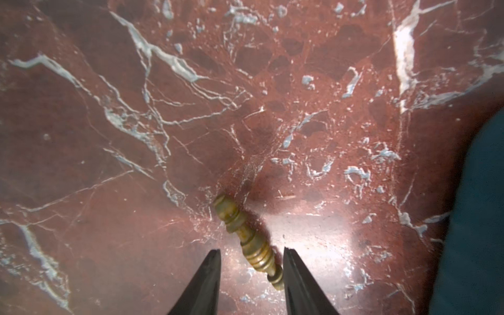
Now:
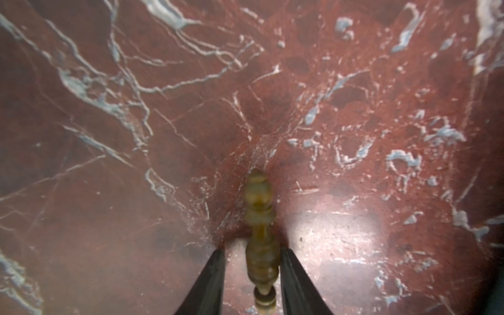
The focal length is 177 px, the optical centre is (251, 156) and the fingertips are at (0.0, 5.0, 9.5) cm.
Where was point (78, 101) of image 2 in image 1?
[116, 131]
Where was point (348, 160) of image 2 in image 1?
[316, 173]
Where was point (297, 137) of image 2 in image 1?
[277, 156]
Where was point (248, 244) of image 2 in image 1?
[240, 240]
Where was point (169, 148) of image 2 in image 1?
[183, 164]
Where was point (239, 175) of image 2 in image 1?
[235, 185]
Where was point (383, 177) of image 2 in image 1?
[343, 186]
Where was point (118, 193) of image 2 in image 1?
[141, 200]
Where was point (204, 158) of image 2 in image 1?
[208, 172]
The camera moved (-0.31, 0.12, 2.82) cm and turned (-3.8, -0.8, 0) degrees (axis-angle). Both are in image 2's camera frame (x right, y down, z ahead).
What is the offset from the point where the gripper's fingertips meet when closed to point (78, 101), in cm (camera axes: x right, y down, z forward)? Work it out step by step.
In image 1: (116, 131)
Lens distortion: small
With the camera's turn undone = (116, 131) rotated by (3.8, 0.8, 0) degrees = (118, 119)
Disparity in x = 118 − 78 = 40 px
Pixels from centre = 118 − 251 = -133 px
Depth = (focal length × move right − pixels from centre × move ahead) ÷ disparity = (177 × (-0.31) − (-133) × 2.82) ÷ 40 = (-54.87 − (-375.06)) ÷ 40 = 320.19 ÷ 40 = 8.0 cm
Right of the camera ≈ -7.9 cm
Down from the camera ≈ -2.3 cm
From the fingertips = (right, down, depth) − fingertips = (-7.9, -2.3, 8.0) − (0.0, 5.0, 9.5) = (-7.9, -7.3, -1.5) cm
If I closed now, would that point be between the fingertips? no
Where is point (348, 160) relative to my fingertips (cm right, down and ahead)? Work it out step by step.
In image 1: (316, 173)
Lens distortion: small
With the camera's turn undone = (316, 173) rotated by (3.8, 0.8, 0) degrees = (319, 161)
Disparity in x = 319 − 348 = -29 px
Pixels from centre = 319 − 251 = 68 px
Depth = (focal length × move right − pixels from centre × move ahead) ÷ disparity = (177 × (-0.31) − 68 × 2.82) ÷ (-29) = (-54.87 − 191.76) ÷ (-29) = -246.63 ÷ (-29) = 8.5 cm
Right of the camera = (x − centre x) × depth ÷ focal length = (348 − 251) × 8.5 ÷ 177 = 4.7 cm
Down from the camera = (y − centre y) × depth ÷ focal length = (160 − 156) × 8.5 ÷ 177 = 0.2 cm
From the fingertips = (right, down, depth) − fingertips = (4.7, 0.2, 8.5) − (0.0, 5.0, 9.5) = (4.7, -4.8, -1.0) cm
If I closed now, would that point be between the fingertips? no
